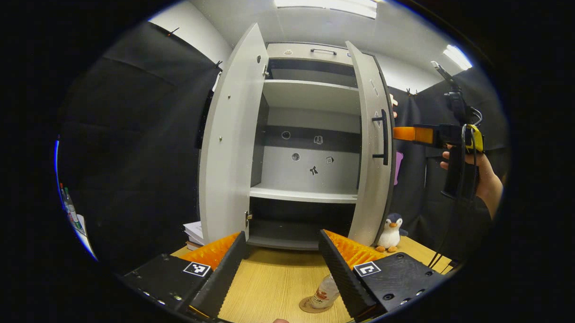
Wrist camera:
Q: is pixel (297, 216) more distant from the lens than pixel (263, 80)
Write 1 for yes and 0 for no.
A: 1
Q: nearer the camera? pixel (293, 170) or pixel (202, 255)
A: pixel (202, 255)
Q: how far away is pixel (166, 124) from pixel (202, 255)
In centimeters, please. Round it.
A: 82
